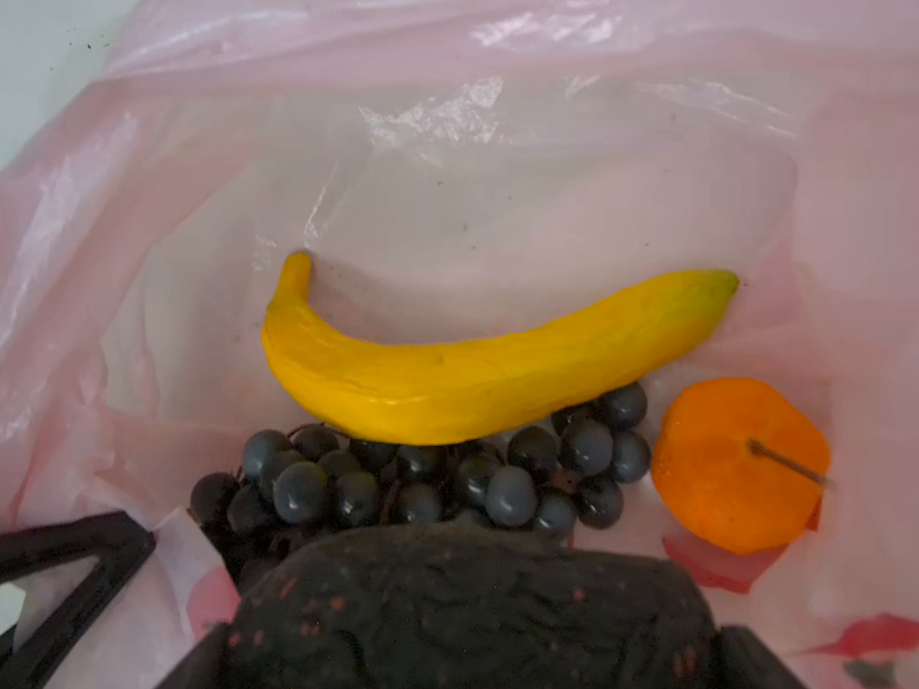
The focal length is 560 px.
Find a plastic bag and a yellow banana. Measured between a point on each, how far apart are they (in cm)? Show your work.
Plastic bag: pixel (520, 149), depth ≈ 25.2 cm
Yellow banana: pixel (430, 394), depth ≈ 19.0 cm
Offset across the image ≈ 10.2 cm
Depth offset = 25.2 - 19.0 = 6.2 cm
Straight-line distance = sqrt(offset across the image^2 + depth offset^2) = sqrt(10.2^2 + 6.2^2) = 11.9 cm
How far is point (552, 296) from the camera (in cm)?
23.8
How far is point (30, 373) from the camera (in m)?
0.152
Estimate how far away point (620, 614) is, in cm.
8.0
